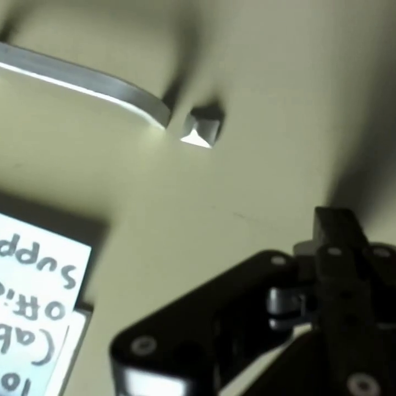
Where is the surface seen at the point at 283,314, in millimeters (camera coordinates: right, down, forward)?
(26, 36, 121)

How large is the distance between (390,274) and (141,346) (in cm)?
7.0

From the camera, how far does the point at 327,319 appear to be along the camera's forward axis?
0.09 metres

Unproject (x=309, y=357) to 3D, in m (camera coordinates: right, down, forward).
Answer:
(0.023, 0.034, 0.083)

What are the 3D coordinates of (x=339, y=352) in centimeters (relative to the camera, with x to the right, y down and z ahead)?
(2.6, 2.9, 7.3)

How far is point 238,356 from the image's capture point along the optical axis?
10.7 cm

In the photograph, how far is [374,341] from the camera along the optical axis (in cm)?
7.6

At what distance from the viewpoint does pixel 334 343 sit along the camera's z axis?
76 mm

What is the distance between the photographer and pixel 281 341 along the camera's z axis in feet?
0.39

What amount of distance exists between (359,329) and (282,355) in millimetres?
17

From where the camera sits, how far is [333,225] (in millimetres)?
143

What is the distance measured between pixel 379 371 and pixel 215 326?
0.127ft

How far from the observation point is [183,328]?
0.303 feet

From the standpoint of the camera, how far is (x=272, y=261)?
0.12 metres

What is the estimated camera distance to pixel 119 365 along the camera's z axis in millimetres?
83
